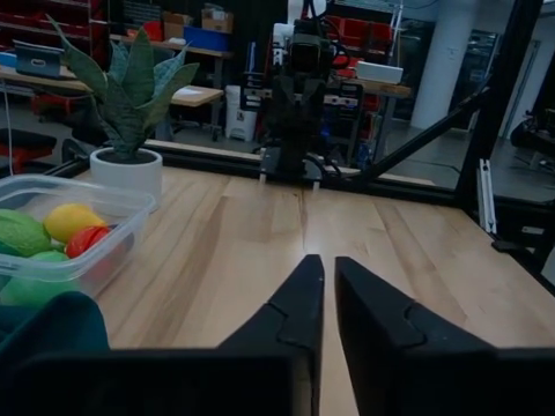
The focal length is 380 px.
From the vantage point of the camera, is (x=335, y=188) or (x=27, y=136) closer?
(x=335, y=188)

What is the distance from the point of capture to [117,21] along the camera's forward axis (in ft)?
14.769

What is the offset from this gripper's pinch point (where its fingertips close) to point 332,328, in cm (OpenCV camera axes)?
(3.8, 9.7, 25.1)

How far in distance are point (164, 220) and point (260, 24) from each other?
165.63 inches

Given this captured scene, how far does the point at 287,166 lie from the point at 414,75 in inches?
197.38

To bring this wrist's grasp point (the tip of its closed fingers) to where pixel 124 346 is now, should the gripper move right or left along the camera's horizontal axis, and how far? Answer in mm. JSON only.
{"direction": "left", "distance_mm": 140}

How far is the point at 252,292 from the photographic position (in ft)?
1.317

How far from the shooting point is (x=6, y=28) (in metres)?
4.158

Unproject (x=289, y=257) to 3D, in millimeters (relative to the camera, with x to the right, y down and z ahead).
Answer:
(16, 64, 486)

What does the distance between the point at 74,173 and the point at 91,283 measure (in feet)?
1.223

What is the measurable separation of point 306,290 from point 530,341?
0.413 metres

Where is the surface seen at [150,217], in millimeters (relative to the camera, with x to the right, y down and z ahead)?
(-180, 14, 542)

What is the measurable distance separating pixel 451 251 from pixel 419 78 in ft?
16.937

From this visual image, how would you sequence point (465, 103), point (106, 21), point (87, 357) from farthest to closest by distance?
1. point (106, 21)
2. point (465, 103)
3. point (87, 357)

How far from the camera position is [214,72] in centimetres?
427.5

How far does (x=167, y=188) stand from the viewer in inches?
25.54

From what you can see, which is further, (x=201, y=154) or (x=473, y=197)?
(x=201, y=154)

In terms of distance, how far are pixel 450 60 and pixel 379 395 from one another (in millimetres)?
5751

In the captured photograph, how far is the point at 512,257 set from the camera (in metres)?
0.572

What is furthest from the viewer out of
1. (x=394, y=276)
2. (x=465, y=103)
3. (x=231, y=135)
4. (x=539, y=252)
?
(x=231, y=135)

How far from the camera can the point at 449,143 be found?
4722 mm

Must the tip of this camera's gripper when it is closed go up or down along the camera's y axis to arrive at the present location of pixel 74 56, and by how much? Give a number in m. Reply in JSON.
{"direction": "up", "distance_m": 0.206}

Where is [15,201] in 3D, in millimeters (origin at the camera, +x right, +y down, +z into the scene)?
(-306, -7, 448)

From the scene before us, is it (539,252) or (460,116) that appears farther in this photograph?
(539,252)

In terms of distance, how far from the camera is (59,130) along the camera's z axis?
141.04 inches

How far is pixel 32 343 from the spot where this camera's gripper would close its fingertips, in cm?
22.7

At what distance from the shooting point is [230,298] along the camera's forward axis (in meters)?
0.385
